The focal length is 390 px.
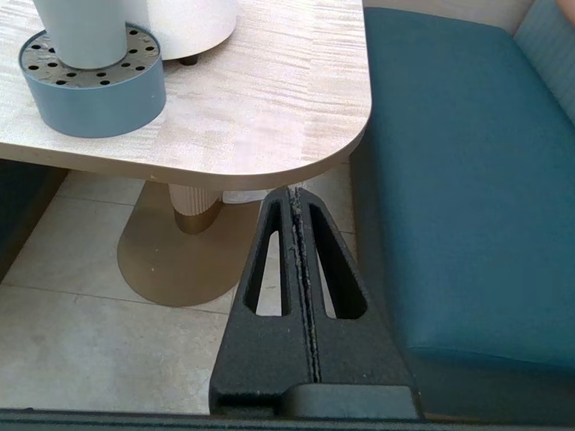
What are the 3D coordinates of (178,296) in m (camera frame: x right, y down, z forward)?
(-0.301, 0.223, 1.030)

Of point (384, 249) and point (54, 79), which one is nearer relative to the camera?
point (54, 79)

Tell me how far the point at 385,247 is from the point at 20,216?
955mm

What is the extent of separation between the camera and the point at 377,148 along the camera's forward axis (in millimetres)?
866

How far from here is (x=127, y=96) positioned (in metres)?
0.32

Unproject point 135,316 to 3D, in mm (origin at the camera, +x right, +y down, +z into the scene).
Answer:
(-399, 266, 970)

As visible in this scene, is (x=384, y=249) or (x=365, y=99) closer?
(x=365, y=99)

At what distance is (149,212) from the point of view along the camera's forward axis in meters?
1.20

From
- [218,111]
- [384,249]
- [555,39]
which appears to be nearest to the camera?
[218,111]

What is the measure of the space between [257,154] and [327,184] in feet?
3.50

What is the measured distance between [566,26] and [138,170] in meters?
1.17

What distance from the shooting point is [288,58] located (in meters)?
0.44

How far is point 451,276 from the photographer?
2.101 ft

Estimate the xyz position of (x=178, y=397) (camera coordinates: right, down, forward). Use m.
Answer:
(-0.254, 0.421, 0.861)

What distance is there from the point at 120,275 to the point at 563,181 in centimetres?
107.6

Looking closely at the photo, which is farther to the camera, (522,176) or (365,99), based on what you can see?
(522,176)

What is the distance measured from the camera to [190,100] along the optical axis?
1.237ft

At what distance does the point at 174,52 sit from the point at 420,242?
0.50 metres

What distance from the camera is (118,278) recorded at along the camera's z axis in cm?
103.2

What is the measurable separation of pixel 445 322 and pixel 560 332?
0.18 m

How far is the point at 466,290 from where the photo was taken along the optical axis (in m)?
0.63

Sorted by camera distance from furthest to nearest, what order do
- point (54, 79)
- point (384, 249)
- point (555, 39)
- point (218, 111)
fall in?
point (555, 39) → point (384, 249) → point (218, 111) → point (54, 79)

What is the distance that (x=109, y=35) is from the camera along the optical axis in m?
0.31
